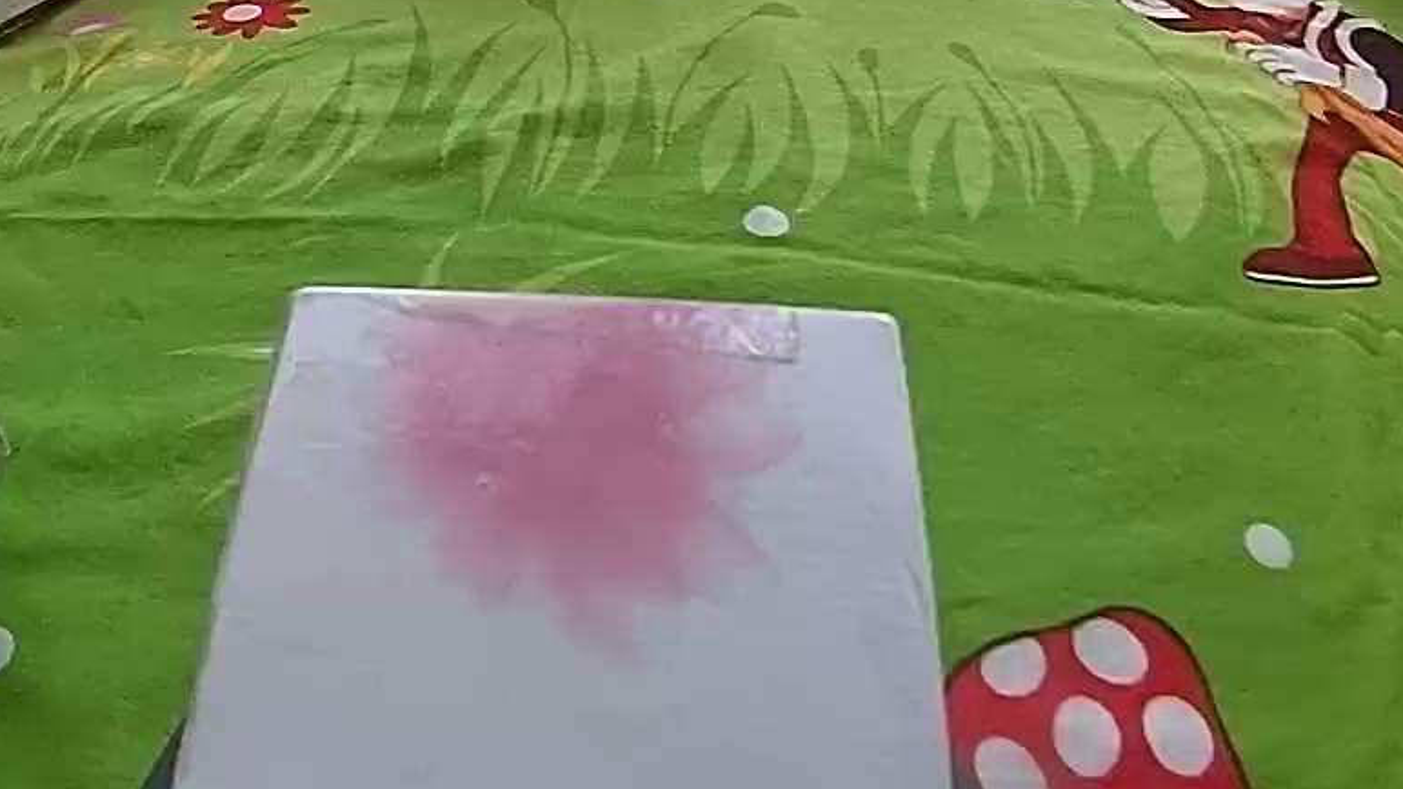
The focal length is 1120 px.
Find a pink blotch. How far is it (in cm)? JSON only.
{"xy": [577, 460], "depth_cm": 10.4}
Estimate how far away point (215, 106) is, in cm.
28.6
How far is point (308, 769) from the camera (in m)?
0.09
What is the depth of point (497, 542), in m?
0.10
